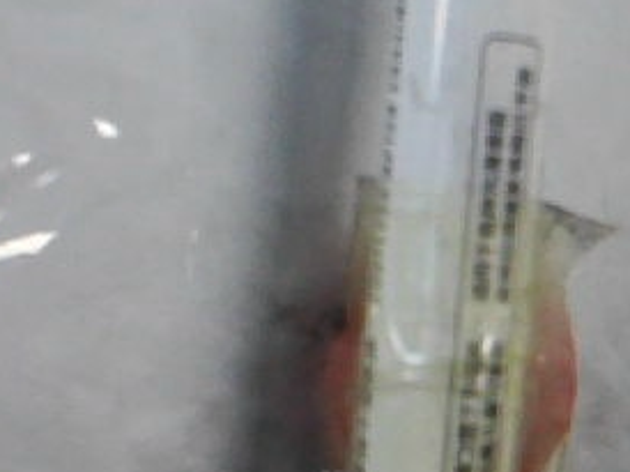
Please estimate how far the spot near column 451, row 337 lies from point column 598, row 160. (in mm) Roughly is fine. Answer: 53
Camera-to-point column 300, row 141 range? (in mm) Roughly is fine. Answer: 118
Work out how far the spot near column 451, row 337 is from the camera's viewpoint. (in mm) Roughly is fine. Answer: 101
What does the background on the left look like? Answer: A plain grey surface with shiny glints
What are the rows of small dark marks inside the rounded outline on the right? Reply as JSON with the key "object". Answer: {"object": "printed text"}
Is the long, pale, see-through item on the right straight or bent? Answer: Straight
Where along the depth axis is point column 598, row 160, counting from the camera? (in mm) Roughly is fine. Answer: 144
